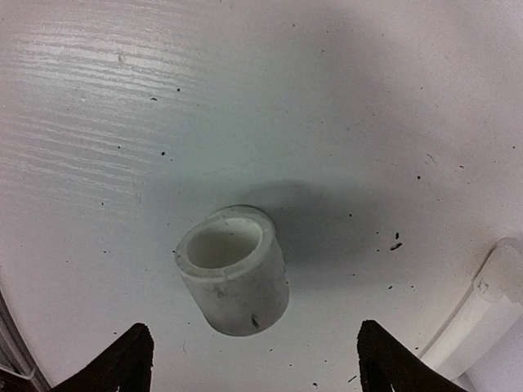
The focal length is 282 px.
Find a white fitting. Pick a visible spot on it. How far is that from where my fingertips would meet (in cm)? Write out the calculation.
Where the fingertips would meet: pixel (262, 337), depth ≈ 9.4 cm
White fitting: pixel (236, 273), depth ≈ 7.6 cm
Forward = object depth − fingertip depth = 7.6 − 9.4 = -1.8 cm
Right of the fingertips ≈ -0.7 cm
Down from the fingertips ≈ -3.0 cm
Straight-line distance = √(forward² + right² + down²) = √((-1.8)² + (-0.7)² + (-3.0)²) = 3.6 cm
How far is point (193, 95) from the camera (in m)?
0.103
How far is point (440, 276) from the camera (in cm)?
18.3
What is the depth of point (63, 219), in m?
0.120
